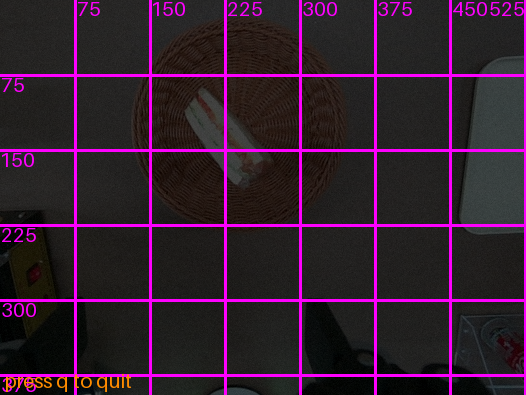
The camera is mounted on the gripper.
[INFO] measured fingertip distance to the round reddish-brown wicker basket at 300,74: 42.2cm
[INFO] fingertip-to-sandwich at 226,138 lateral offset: 1.4cm to the right
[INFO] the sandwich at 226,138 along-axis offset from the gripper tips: 31.7cm
